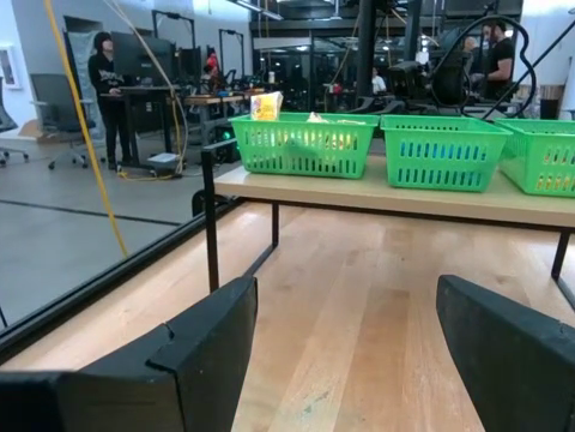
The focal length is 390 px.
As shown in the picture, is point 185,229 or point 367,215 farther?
point 367,215

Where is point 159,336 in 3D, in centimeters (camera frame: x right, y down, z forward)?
(-2.3, 2.1, 7.0)

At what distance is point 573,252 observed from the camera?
0.559 meters

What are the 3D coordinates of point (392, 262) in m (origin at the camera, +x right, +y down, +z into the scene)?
(0.150, 0.066, 0.544)

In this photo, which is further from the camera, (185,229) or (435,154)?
(185,229)

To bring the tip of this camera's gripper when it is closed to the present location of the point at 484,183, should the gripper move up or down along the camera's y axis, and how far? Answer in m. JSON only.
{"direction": "up", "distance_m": 0.050}

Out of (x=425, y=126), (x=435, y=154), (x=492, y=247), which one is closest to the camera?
(x=435, y=154)

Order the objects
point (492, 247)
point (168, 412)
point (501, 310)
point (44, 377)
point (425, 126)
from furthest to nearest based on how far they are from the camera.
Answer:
point (492, 247) > point (425, 126) > point (501, 310) > point (168, 412) > point (44, 377)

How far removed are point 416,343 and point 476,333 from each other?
31.9 cm

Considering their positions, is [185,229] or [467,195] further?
[185,229]

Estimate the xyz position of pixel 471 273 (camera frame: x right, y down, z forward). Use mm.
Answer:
(248, 77, 506)

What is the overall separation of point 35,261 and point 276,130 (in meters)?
2.562

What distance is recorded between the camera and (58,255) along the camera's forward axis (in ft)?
8.195

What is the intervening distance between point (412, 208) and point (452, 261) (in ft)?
0.833

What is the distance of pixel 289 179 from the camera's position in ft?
1.298

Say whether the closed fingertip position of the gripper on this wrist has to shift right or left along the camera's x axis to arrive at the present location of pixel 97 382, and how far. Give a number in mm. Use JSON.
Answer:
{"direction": "left", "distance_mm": 37}

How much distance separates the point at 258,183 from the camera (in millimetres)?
387

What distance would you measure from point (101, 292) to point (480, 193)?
1.394 feet

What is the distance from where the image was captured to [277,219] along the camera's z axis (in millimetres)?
644

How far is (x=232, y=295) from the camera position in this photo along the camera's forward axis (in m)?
0.091

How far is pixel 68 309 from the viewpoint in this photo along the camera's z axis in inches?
16.67

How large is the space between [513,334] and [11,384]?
7.6 cm

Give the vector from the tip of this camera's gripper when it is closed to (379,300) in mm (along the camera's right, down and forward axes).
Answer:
(92, 80, 344)

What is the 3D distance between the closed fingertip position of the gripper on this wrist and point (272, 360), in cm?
27.7

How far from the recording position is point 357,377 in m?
0.335

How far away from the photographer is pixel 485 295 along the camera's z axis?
0.086 m

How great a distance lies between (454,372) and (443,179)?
173mm
